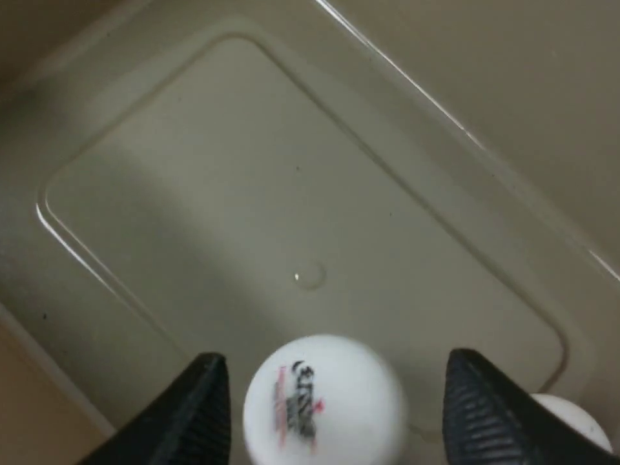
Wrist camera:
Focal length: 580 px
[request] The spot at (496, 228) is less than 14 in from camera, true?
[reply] yes
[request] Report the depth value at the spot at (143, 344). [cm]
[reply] about 18.7 cm
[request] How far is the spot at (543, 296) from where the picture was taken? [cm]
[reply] about 20.8 cm
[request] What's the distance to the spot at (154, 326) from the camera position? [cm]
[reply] about 18.9 cm
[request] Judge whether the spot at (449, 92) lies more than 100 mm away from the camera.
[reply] yes
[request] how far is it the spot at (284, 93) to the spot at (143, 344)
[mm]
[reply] about 101 mm
